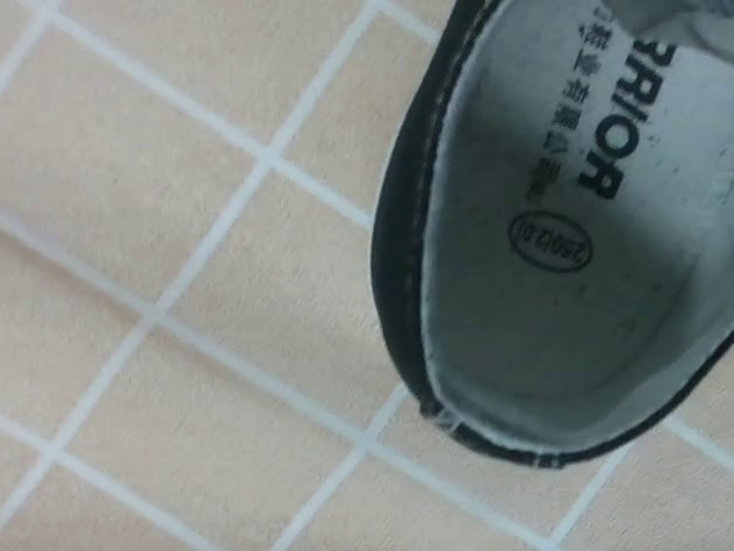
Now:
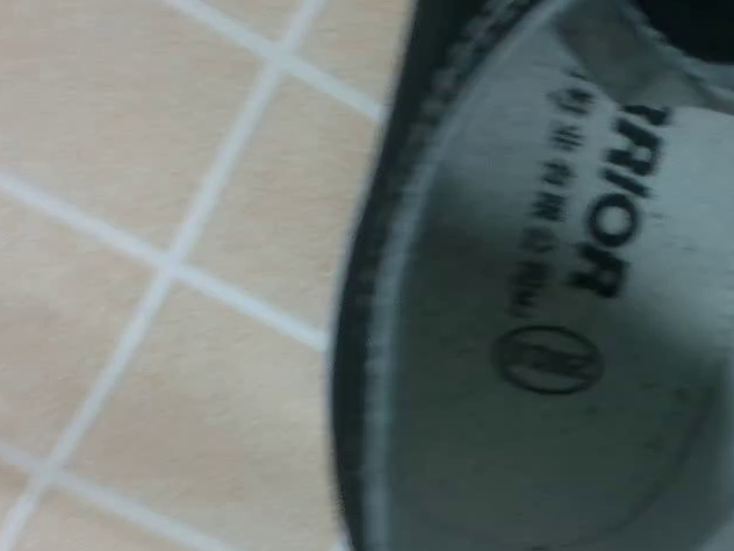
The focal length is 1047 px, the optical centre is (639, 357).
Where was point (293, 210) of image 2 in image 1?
[374, 122]
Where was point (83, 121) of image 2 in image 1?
[212, 32]
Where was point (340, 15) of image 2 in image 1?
out of view
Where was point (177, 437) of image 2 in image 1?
[259, 300]
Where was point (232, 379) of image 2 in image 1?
[311, 256]
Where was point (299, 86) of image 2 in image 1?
[390, 22]
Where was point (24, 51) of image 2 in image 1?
out of view
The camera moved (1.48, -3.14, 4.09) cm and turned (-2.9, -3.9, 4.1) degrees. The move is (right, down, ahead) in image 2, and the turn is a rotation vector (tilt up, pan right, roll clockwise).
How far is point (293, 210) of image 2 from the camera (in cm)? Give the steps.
Match in image 1: (374, 122)
Lens distortion: small
With the camera's turn undone = (374, 122) rotated by (2.9, 3.9, -4.1) degrees = (428, 87)
Shift in x = 428 - 293 = 135 px
Pixels from centre = 428 - 639 = -211 px
Depth = (focal length · move right - pixels from centre · move ahead) / shift = (1047 · 1.48 - (-211) · 4.09) / 135 = (1549.56 - (-862.99)) / 135 = 2412.55 / 135 = 17.9 cm
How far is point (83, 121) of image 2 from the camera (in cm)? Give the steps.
Match in image 1: (212, 32)
Lens distortion: small
With the camera's turn undone = (212, 32) rotated by (2.9, 3.9, -4.1) degrees = (263, 11)
Shift in x = 263 - 83 = 180 px
Pixels from centre = 263 - 639 = -376 px
Depth = (focal length · move right - pixels from centre · move ahead) / shift = (1047 · 1.48 - (-376) · 4.09) / 180 = (1549.56 - (-1537.84)) / 180 = 3087.4 / 180 = 17.2 cm
